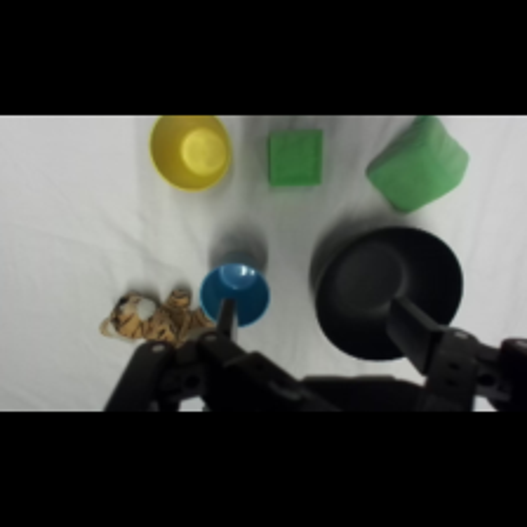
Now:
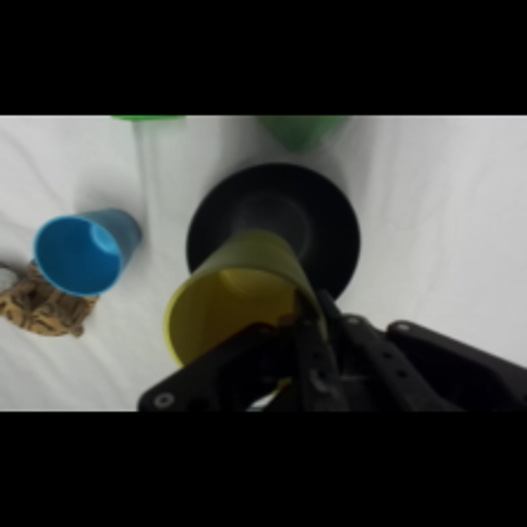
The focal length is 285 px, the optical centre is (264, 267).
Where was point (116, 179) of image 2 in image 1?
[247, 228]
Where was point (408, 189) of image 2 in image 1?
[492, 243]
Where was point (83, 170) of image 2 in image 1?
[222, 220]
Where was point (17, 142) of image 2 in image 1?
[174, 196]
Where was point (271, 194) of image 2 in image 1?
[376, 244]
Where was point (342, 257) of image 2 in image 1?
[439, 301]
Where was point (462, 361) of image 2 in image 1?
on the gripper
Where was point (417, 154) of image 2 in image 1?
[502, 214]
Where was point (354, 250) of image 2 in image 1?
[453, 296]
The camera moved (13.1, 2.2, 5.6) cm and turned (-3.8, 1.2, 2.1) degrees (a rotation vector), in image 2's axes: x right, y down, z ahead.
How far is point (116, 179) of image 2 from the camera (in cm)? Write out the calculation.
Same point in image 1: (247, 228)
Lens distortion: small
Without the rotation = (247, 228) rotated by (3.8, -1.2, -2.1) degrees = (239, 209)
Disparity in x = 239 - 116 = 123 px
Pixels from centre = 239 - 264 = -25 px
Depth = (focal length * move right - pixels from centre * move ahead) / disparity = (285 * 13.1 - (-25) * 5.6) / 123 = (3733.5 - (-140)) / 123 = 3873.5 / 123 = 31.5 cm
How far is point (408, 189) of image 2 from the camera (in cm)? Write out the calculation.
Same point in image 1: (492, 243)
Lens distortion: small
Without the rotation = (492, 243) rotated by (3.8, -1.2, -2.1) degrees = (483, 216)
Disparity in x = 483 - 408 = 75 px
Pixels from centre = 483 - 264 = 219 px
Depth = (focal length * move right - pixels from centre * move ahead) / disparity = (285 * 13.1 - 219 * 5.6) / 75 = (3733.5 - 1226.4) / 75 = 2507.1 / 75 = 33.4 cm
